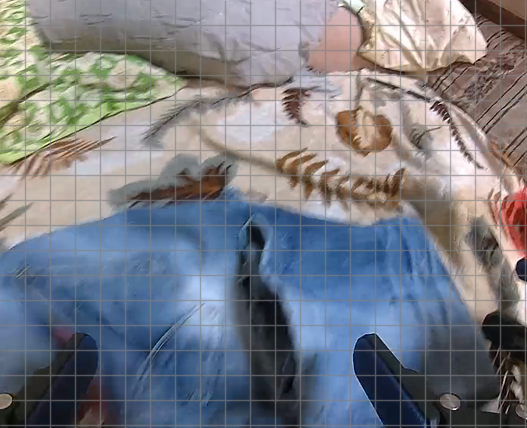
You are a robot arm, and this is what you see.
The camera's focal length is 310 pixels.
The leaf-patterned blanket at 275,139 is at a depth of 39.3 cm.
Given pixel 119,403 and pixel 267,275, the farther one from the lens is pixel 267,275.
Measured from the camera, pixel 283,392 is 14.3 cm away.
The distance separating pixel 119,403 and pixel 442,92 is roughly 82.5 cm.
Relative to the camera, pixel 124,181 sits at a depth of 30.6 cm.
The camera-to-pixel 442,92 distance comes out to 62.6 cm.
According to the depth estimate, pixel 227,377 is 16.1 cm from the camera.
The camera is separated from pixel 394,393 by 7.5 cm.
